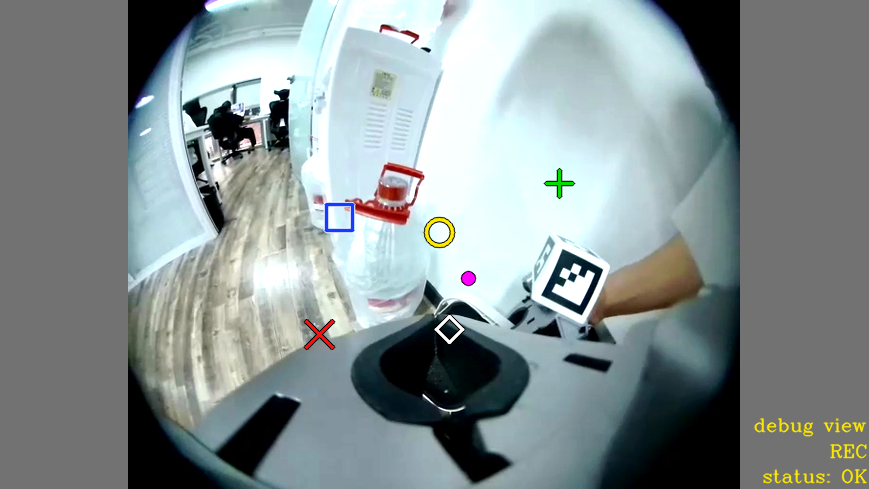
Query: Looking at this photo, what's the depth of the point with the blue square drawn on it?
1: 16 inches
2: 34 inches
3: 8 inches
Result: 1
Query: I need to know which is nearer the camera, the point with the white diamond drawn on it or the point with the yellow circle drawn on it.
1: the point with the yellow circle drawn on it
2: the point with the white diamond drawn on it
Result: 2
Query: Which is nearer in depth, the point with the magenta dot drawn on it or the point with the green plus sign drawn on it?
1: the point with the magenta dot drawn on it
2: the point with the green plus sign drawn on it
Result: 2
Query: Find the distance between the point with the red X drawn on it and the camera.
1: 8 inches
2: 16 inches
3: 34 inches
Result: 2
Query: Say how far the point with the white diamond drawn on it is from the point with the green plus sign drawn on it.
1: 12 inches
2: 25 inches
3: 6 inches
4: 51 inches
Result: 1
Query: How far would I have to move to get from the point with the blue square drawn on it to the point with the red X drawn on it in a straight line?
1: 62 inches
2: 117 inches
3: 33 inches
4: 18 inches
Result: 4
